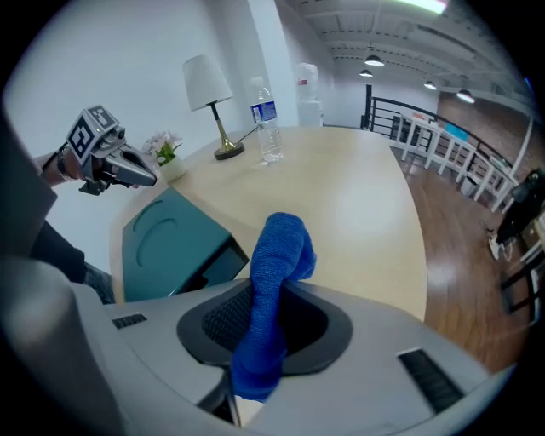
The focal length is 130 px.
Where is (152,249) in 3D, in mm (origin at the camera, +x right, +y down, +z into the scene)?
(-163, 46, 138)

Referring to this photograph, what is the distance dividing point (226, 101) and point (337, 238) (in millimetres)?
1127

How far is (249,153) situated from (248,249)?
389 millimetres

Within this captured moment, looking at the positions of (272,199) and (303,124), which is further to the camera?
(303,124)

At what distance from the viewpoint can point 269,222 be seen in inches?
4.51

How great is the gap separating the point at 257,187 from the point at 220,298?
252 mm

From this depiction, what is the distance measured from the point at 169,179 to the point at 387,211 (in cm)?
67.5

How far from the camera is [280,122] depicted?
0.995 meters

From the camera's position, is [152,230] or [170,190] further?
[170,190]

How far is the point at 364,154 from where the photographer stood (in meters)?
0.317

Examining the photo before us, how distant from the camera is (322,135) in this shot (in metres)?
0.468

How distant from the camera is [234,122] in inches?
33.83

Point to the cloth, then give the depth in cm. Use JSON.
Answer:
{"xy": [273, 289], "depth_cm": 9.2}

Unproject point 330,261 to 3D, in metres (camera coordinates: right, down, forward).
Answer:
(0.079, 0.057, 0.153)

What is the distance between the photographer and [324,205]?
217mm

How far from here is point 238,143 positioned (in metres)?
0.492

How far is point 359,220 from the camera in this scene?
182mm

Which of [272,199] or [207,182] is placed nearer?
[272,199]

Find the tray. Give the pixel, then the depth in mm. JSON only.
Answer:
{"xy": [162, 242], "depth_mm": 135}
